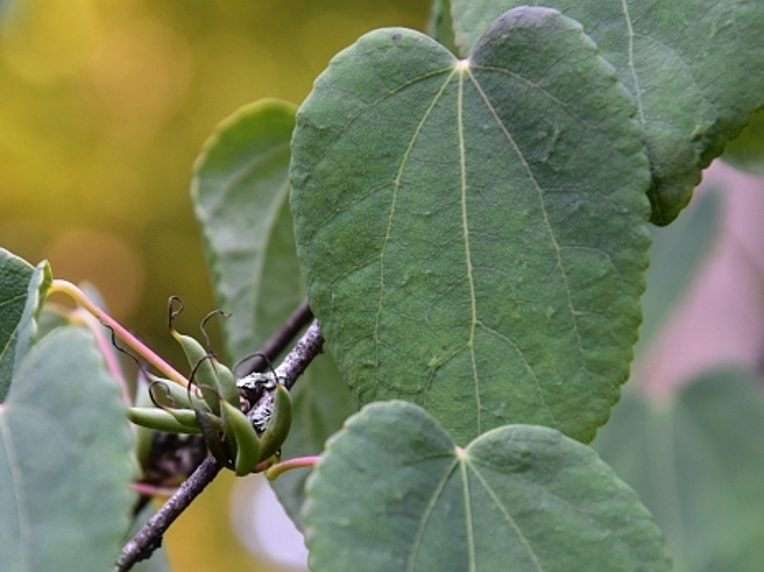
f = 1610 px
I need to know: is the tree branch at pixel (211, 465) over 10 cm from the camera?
Yes
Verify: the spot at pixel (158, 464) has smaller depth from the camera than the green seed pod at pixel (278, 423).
No
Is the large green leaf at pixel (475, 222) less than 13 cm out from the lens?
No
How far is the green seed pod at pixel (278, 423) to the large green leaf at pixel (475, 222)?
I'd say 4.3 cm.
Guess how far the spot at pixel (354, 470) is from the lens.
The depth is 22.9 cm.
